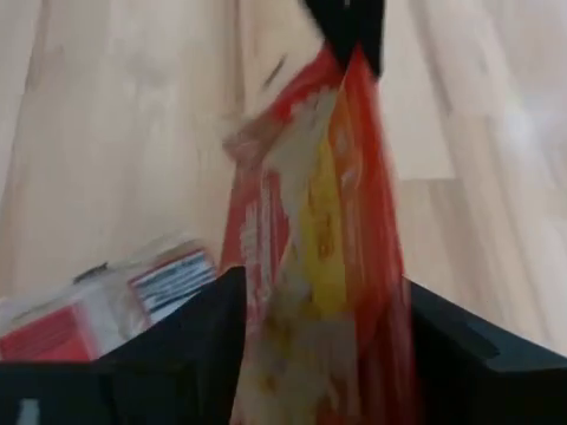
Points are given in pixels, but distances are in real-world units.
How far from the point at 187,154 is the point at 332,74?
138mm

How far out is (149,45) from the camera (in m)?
0.27

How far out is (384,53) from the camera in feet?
0.95

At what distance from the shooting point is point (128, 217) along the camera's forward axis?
21.5 cm

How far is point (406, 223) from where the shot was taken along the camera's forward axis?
238mm

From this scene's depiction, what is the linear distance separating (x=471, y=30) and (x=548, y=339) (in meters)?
0.24

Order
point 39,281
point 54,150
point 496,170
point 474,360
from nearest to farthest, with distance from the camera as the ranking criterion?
point 474,360, point 39,281, point 54,150, point 496,170

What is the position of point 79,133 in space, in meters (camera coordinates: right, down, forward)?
(-0.125, -0.048, 0.231)

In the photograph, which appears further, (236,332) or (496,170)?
(496,170)

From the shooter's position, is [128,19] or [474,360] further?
[128,19]

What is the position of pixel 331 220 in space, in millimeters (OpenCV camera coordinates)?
(12, 2, 98)

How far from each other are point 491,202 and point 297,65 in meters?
0.16

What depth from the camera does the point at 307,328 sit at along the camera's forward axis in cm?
9.6

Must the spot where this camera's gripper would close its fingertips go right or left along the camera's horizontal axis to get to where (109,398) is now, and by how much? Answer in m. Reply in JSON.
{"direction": "left", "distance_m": 0.024}

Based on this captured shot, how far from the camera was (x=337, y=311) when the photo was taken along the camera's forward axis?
0.09m

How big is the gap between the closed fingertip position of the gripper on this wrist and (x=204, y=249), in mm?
117

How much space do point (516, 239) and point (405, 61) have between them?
149 millimetres

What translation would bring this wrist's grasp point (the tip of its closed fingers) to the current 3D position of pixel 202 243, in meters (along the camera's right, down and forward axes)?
(-0.054, -0.002, 0.106)

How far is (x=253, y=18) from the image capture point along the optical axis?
0.29 metres

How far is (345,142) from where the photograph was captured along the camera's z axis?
0.326 ft

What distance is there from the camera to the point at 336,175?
0.10 m

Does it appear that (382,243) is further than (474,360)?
Yes

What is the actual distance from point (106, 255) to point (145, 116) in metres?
0.09

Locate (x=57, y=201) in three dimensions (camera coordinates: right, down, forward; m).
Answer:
(-0.128, -0.006, 0.213)

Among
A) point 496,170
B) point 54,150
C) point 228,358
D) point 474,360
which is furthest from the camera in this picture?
point 496,170

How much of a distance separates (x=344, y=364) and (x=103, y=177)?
0.19 m

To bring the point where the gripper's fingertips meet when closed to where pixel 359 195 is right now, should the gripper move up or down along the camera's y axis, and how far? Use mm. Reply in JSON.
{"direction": "up", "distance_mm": 23}
